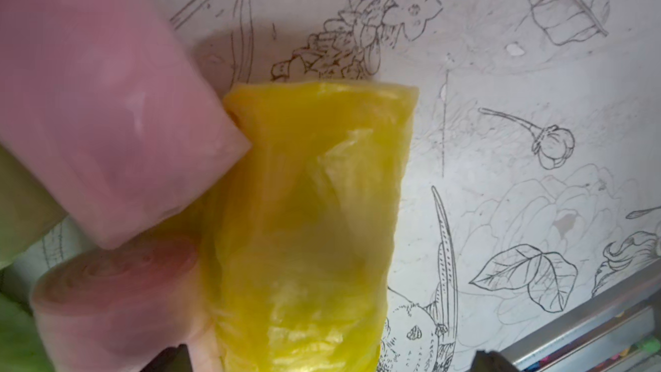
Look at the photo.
If the frame were rotated by one half-turn, where would the yellow roll near (310,223) sit relative to the pink roll near (50,65), left or right? Return JSON. -> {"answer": "left"}
In the camera image, which way should you not move to go from the yellow roll near (310,223) toward the pink roll near (50,65), left or right? Return JSON. -> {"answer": "right"}
If you scatter-plot the objects' pixel coordinates on matplotlib's default y-up axes without inverting them, which of the yellow roll near (310,223) or the pink roll near (50,65) is plotted higher? Return JSON. -> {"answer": "the yellow roll"}
